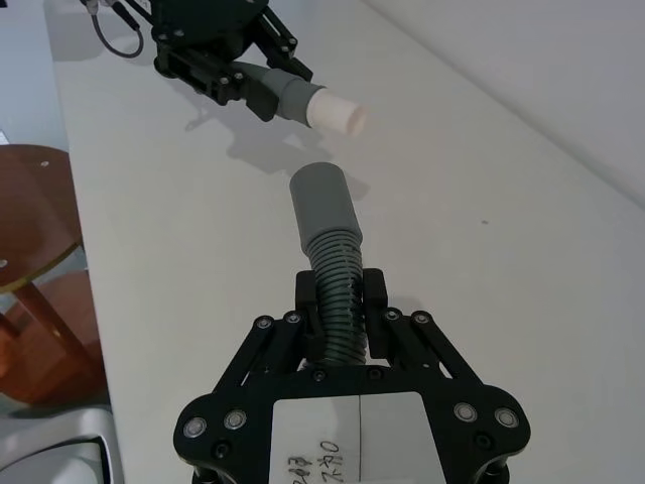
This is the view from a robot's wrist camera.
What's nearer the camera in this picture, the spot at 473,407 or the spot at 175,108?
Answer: the spot at 473,407
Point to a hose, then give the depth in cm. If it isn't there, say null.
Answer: 338,292, 16.2 cm
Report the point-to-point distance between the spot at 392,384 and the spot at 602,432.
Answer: about 22.3 cm
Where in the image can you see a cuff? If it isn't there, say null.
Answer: 320,202
